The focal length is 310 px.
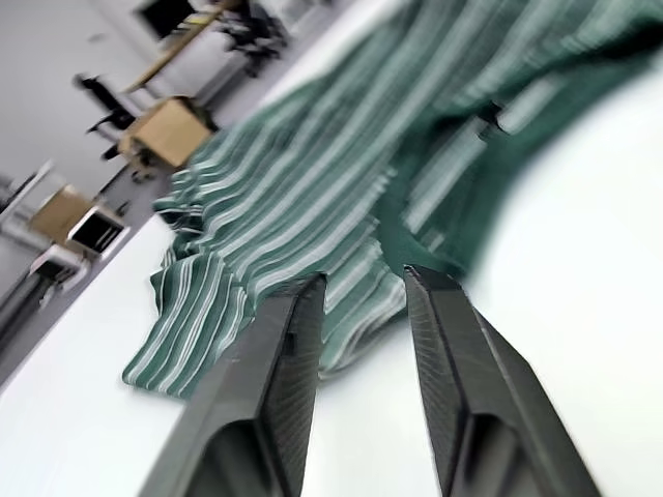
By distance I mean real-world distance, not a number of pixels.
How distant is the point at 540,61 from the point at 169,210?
42.4cm

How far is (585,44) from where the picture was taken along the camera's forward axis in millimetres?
193

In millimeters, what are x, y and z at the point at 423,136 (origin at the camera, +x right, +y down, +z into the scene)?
(66, -98, 236)

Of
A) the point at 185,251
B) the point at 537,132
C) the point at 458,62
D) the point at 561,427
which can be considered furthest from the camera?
the point at 185,251

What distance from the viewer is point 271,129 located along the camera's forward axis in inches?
14.62

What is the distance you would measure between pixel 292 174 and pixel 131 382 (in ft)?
0.785

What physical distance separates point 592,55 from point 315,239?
0.702ft

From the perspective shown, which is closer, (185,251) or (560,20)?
(560,20)

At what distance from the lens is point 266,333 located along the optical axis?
0.213 feet

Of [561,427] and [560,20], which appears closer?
[561,427]

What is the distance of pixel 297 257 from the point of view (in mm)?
245

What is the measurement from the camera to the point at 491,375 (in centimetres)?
5.6

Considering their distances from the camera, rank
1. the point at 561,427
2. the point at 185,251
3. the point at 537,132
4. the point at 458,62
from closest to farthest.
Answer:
the point at 561,427
the point at 537,132
the point at 458,62
the point at 185,251

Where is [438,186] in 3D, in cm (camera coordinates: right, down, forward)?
(6.6, -5.1, 20.0)

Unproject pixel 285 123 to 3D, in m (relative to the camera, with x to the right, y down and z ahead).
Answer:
(-0.058, -0.165, 0.363)

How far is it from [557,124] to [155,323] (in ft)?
1.152

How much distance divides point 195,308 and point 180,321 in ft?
0.059

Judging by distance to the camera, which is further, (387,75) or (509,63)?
(387,75)

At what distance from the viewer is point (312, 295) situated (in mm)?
80

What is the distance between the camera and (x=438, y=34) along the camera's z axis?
284 mm

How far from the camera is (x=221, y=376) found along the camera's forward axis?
0.057m

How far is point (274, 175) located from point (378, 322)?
0.235 m

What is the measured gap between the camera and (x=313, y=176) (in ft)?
0.972
